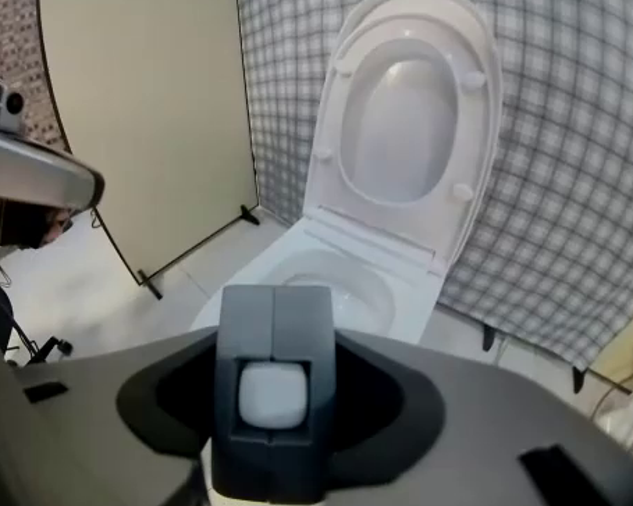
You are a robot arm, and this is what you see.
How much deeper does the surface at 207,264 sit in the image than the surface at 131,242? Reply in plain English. I'd say 0.268 m.
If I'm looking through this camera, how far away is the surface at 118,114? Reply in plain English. Its depth is about 0.446 m.
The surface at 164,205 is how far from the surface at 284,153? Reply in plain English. About 0.614 m.
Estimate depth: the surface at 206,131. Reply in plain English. 0.793 m from the camera.
